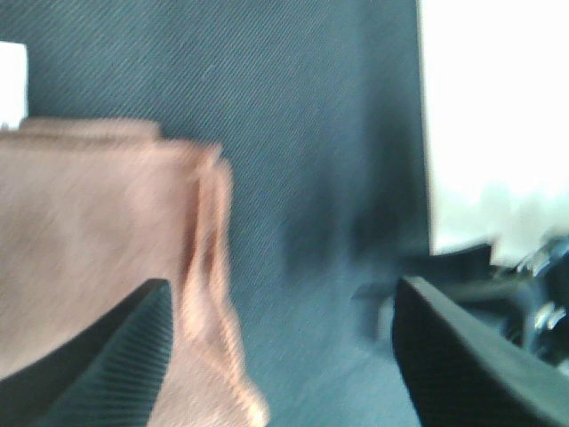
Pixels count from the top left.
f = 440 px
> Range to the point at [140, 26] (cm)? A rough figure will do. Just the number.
19
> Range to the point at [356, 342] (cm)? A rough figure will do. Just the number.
31
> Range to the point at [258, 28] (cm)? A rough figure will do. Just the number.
24
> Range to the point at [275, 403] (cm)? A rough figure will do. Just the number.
25
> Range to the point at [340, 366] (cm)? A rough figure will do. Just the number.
29
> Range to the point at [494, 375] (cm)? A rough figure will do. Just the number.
7
